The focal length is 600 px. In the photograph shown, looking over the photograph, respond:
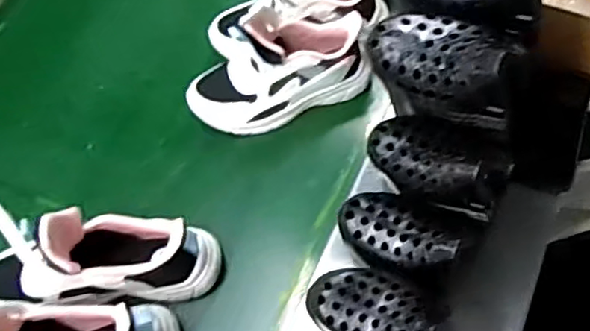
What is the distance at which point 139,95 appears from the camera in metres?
0.837

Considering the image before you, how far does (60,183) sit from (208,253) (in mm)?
211

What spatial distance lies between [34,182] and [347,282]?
0.432m

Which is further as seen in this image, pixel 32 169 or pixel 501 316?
pixel 32 169

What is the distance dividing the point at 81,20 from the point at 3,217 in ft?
1.457

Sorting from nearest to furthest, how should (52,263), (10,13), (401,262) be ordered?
(401,262) < (52,263) < (10,13)

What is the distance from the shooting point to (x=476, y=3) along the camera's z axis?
1.770 feet

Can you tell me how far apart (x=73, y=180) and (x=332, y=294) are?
15.25 inches

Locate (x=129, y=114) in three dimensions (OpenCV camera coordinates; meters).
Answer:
(-0.200, -0.063, 0.822)

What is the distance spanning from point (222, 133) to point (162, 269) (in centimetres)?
20.8

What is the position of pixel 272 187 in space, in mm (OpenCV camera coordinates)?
(-22, 28, 756)

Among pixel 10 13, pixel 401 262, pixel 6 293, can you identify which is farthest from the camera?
pixel 10 13

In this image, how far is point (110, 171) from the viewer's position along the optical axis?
771 mm

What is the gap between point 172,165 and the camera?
773 mm

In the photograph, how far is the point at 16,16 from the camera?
920 mm

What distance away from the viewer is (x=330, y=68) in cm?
73.4

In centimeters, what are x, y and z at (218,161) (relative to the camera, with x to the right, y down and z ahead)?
(-8.7, -0.3, 76.8)

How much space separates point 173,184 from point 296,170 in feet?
0.479

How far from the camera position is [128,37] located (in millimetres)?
909

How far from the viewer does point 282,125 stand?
0.779 metres

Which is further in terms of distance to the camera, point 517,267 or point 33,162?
point 33,162

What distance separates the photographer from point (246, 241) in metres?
0.746
